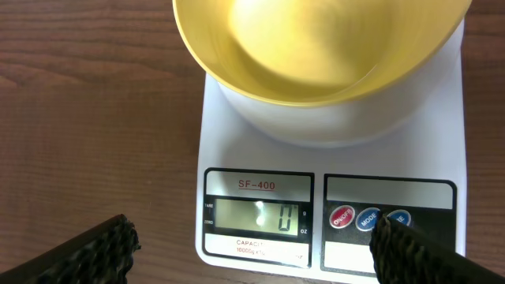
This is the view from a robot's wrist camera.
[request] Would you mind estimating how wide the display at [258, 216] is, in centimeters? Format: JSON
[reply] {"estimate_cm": 2}
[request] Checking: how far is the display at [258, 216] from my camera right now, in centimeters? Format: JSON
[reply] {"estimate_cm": 16}
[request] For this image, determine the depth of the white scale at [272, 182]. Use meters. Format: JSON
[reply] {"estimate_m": 0.15}
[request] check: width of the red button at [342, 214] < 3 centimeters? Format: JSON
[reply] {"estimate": true}
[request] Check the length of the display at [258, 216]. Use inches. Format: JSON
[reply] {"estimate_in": 2}
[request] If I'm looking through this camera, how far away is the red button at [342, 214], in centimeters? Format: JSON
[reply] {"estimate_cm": 15}
